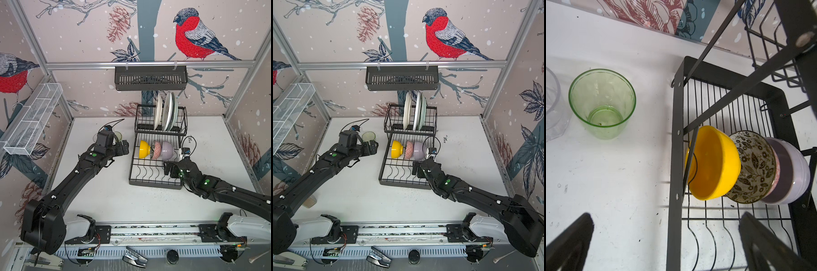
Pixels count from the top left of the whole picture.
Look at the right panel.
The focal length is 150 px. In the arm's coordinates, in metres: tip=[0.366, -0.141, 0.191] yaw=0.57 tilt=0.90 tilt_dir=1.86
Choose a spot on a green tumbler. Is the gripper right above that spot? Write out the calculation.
Green tumbler: pixel (602, 103)
Going straight down, the gripper lands at: (628, 207)
Offset right in the picture ≈ -0.062 m
Offset up in the picture ≈ 0.168 m
Picture right, in the arm's axes = (cos(yaw), sin(yaw)) = (cos(0.57), sin(0.57)) = (0.842, 0.540)
Picture up, in the arm's axes = (-sin(yaw), cos(yaw)) = (-0.540, 0.842)
Move = offset right × picture right + offset up × picture up = -0.062 × (0.842, 0.540) + 0.168 × (-0.540, 0.842) = (-0.143, 0.108) m
New position = tip + move = (0.366, -0.141) + (-0.143, 0.108) = (0.223, -0.033) m
Length of the move = √((-0.143)² + 0.108²) = 0.179 m
Lined up (within 0.02 m)? 0.179 ≥ 0.02, so no
